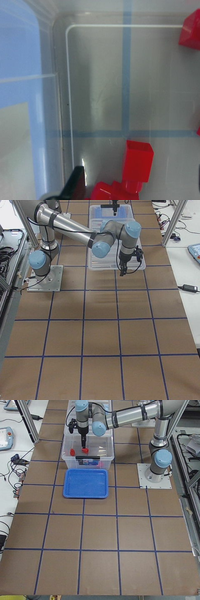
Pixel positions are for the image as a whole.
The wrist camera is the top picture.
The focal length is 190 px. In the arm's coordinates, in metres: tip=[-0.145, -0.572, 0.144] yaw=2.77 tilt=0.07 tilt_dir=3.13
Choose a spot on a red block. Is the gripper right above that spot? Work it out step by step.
Red block: at (137, 160)
Where the gripper would land: (129, 131)
Offset right in the picture ≈ 0.007 m
Offset up in the picture ≈ -0.028 m
Picture right, in the arm's axes = (cos(yaw), sin(yaw)) = (cos(2.77), sin(2.77)) = (-0.932, 0.363)
Picture up, in the arm's axes = (-sin(yaw), cos(yaw)) = (-0.363, -0.932)
Move = offset right × picture right + offset up × picture up = 0.007 × (-0.932, 0.363) + (-0.028) × (-0.363, -0.932) = (0.004, 0.029) m
Target = tip + move = (-0.145, -0.572) + (0.004, 0.029) = (-0.141, -0.543) m
Distance to move = √(0.004² + 0.029²) = 0.029 m
Lined up (within 0.02 m)? 0.029 ≥ 0.02, so no
